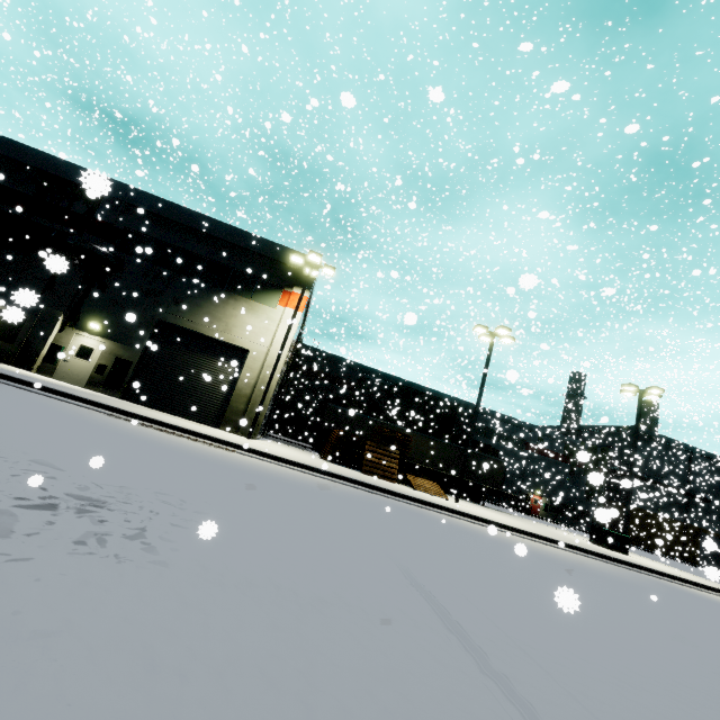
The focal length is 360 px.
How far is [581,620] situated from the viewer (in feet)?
16.7

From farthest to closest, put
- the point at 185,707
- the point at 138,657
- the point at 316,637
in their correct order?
the point at 316,637 > the point at 138,657 > the point at 185,707

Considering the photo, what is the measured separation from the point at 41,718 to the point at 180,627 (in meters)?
0.87

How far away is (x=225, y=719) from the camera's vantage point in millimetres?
1620

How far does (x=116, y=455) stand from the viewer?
6297mm

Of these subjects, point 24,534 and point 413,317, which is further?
point 413,317

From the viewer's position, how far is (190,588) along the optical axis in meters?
2.65

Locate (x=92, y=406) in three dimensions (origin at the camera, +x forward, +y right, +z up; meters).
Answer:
(12.12, -8.99, -1.57)

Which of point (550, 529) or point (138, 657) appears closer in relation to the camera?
point (138, 657)

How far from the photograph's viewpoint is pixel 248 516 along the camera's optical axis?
4973mm

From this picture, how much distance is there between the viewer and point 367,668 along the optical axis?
7.70 feet

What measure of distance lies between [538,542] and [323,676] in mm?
15200

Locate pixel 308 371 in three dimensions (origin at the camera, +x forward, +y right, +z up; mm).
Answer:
(42156, -5994, -1383)

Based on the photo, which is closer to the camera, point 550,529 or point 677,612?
point 677,612

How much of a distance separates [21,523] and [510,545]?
1163cm

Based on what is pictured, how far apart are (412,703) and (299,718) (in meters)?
0.75

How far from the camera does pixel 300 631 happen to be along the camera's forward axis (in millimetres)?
2527

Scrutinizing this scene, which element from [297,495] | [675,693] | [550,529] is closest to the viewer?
[675,693]

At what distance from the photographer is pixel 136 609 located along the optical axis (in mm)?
2203

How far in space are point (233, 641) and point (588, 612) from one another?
6.04 m

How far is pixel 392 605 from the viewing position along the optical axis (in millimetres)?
3463

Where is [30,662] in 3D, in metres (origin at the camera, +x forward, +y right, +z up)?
(1.61, -1.47, -1.35)

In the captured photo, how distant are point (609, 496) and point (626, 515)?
3849cm
